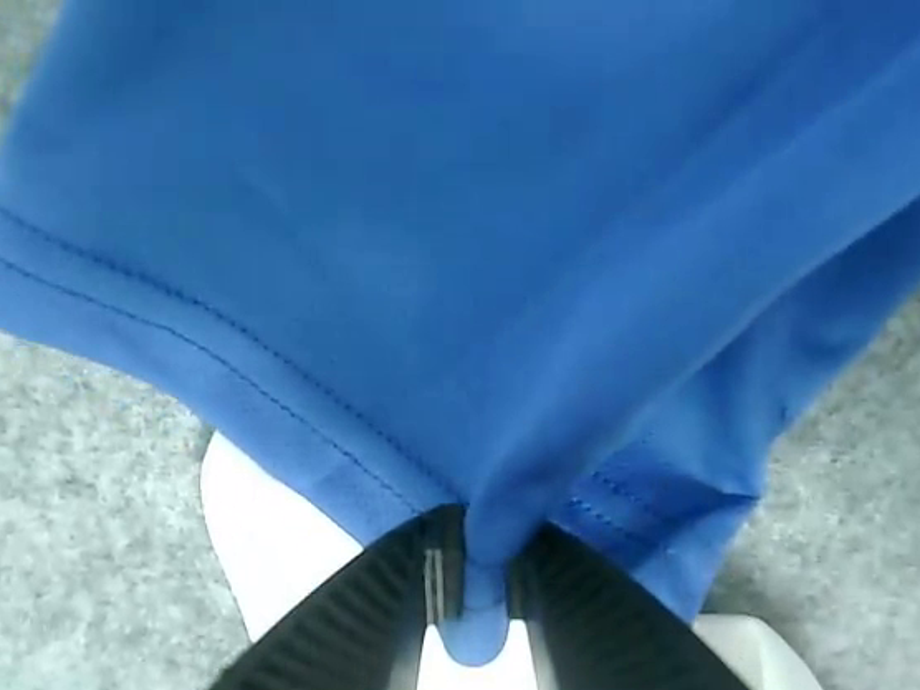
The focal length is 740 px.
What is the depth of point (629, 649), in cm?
9.4
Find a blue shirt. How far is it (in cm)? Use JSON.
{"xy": [490, 247], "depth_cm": 13.2}
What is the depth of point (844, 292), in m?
0.134
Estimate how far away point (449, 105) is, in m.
0.123
